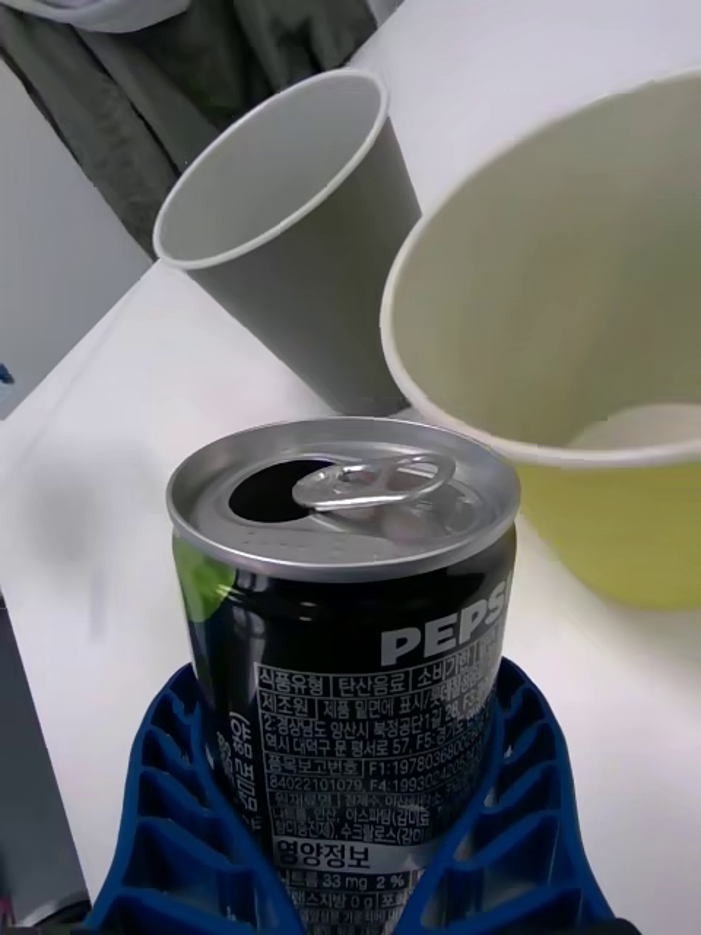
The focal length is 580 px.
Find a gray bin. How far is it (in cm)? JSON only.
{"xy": [292, 221], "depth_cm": 34.1}
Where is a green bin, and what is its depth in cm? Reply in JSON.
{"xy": [586, 352], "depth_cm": 37.1}
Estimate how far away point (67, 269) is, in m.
1.148
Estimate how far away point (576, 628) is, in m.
0.373
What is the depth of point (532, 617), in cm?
38.9
